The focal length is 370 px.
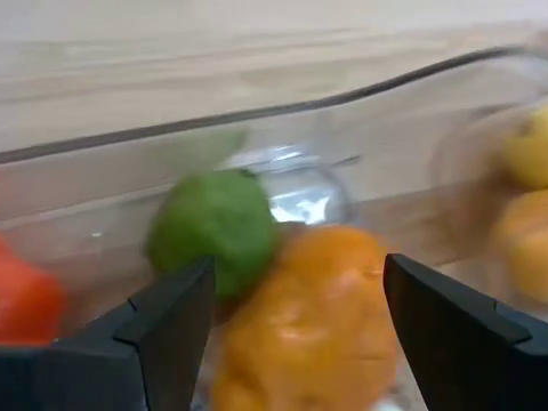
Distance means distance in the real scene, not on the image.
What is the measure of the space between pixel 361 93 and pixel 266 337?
0.140 metres

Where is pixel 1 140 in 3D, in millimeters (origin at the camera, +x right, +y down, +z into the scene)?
(-110, -26, 147)

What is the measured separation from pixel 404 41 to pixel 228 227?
6.17 inches

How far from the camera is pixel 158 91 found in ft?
0.546

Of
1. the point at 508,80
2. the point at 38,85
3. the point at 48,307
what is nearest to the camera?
the point at 48,307

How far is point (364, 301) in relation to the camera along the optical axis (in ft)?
0.416

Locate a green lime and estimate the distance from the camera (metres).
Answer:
[212,230], 0.123 metres

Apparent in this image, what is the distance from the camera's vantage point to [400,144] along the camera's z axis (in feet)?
0.682

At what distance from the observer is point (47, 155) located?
0.153 meters

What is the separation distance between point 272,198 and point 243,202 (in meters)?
0.056

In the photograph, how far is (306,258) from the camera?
5.07 inches

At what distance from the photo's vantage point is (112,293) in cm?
16.1

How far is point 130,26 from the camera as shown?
0.162m

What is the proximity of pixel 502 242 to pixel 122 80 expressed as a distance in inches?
7.68

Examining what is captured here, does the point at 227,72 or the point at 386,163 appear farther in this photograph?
the point at 386,163

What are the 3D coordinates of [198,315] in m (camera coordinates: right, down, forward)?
(-0.018, 0.026, 0.087)

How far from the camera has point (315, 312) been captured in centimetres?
12.3

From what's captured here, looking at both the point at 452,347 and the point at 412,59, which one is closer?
the point at 452,347
